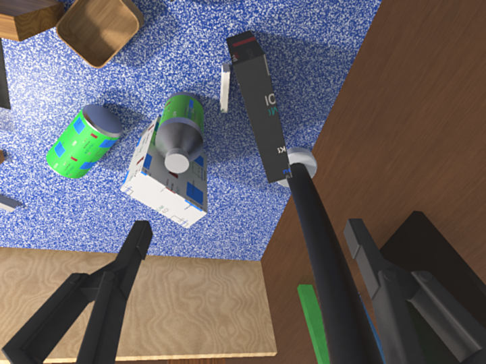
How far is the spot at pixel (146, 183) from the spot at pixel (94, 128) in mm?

130mm

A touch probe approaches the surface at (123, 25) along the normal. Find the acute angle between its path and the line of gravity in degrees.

0 deg

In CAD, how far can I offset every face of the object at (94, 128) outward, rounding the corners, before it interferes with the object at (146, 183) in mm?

27mm

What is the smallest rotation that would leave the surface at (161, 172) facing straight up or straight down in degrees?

90 deg

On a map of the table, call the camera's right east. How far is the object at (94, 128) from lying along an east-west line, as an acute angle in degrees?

42 deg

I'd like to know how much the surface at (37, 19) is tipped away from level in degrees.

90 deg

